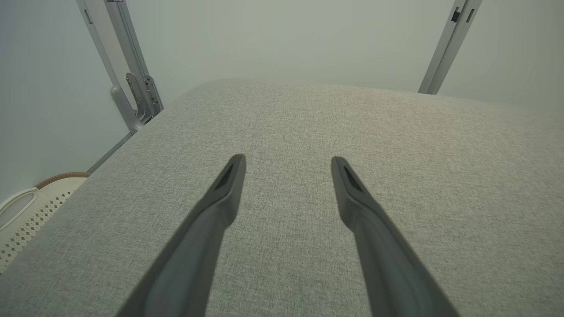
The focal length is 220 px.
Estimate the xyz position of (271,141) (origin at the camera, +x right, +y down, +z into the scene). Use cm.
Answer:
(-1.1, -1.5, 27.3)

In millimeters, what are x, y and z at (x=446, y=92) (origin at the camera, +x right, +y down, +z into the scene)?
(532, -196, 670)

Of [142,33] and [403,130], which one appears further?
[142,33]

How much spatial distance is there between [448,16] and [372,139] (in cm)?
54.9

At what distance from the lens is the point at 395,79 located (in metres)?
0.665

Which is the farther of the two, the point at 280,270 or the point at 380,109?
the point at 380,109

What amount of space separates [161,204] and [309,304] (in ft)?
0.513

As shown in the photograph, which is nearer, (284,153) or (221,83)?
(284,153)

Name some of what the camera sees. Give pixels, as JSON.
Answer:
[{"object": "white perforated basket", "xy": [26, 211]}]

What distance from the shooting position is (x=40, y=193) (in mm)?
469

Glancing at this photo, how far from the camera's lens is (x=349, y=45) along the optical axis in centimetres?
61.3

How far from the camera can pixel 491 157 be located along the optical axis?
248 mm

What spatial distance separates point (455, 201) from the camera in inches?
8.00

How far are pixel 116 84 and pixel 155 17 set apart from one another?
237 millimetres

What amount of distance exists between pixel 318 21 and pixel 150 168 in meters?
0.572

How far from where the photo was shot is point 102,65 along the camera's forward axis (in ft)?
1.956

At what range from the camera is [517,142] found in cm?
27.2

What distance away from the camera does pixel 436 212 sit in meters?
0.195
